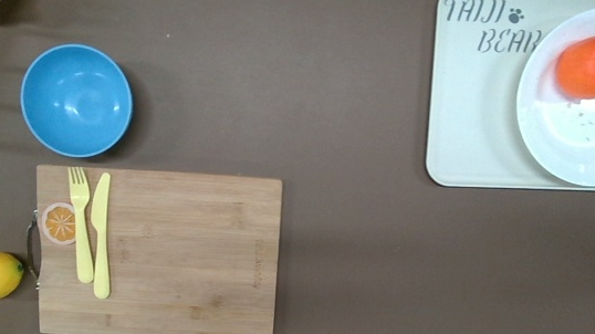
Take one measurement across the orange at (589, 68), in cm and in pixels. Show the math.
True size ≈ 7.5 cm
Edges: (589, 38), (589, 98)
Size in the image = 98 − 38 = 60 px
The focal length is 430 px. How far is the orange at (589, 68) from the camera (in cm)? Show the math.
Depth = focal length × true size / size in the image = 430 × 7.5 / 60 = 53.8 cm
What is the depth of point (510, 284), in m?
0.609
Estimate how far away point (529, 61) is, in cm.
54.4
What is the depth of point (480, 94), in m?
0.575
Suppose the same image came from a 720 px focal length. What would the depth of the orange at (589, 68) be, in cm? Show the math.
Depth = focal length × true size / size in the image = 720 × 7.5 / 60 = 90.0 cm
